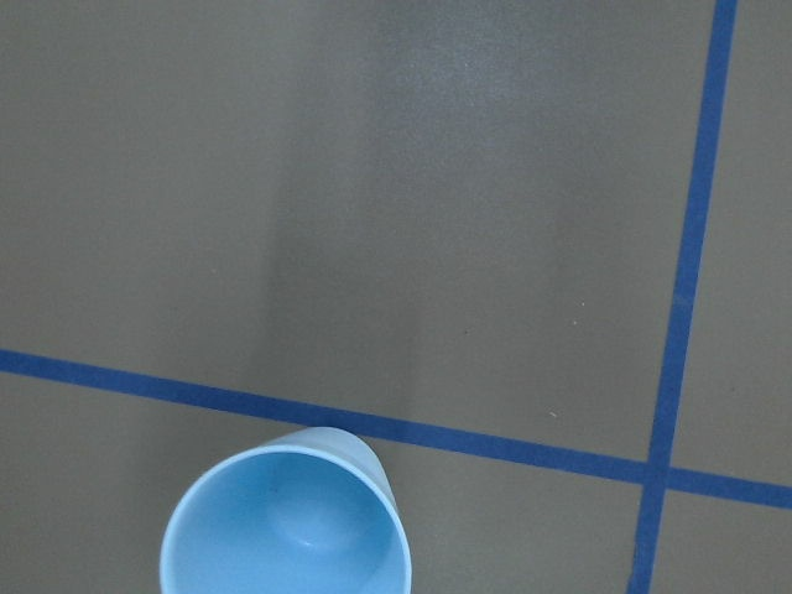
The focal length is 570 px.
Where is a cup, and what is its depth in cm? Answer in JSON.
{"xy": [292, 516], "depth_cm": 25.1}
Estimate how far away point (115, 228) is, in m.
0.26
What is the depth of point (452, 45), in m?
0.26
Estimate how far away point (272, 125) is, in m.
0.26
